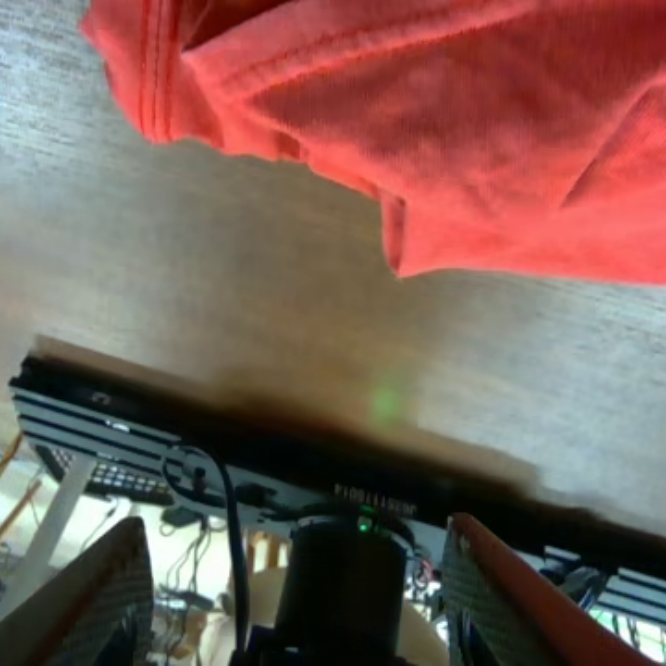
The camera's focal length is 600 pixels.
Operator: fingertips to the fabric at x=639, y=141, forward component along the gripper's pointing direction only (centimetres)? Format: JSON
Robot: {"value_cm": 6.2}
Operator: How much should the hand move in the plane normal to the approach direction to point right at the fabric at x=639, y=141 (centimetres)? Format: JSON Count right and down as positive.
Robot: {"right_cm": 7.3, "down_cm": -5.3}
